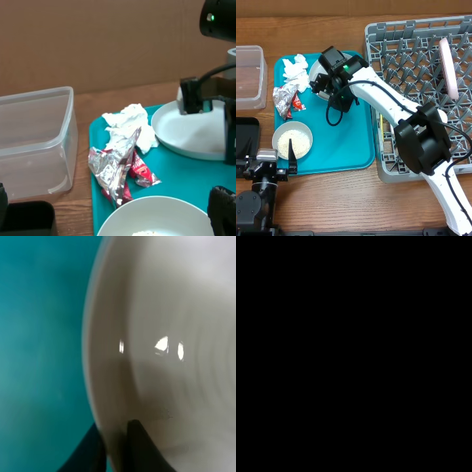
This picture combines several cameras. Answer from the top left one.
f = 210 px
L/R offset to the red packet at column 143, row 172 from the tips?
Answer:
The lateral shift required before the jaws line up with the red packet at column 143, row 172 is 5.1 cm right.
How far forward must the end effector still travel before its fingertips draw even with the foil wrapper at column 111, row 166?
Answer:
Along the tool axis, the foil wrapper at column 111, row 166 sits beyond the tool tip by 15.7 cm.
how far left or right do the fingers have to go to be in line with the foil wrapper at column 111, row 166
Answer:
Measured sideways from the fingers, the position of the foil wrapper at column 111, row 166 is 0.4 cm right.
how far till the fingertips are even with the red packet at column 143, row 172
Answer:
Counting only the direction the gripper points, the red packet at column 143, row 172 is ahead of the jaw tips by 16.7 cm.
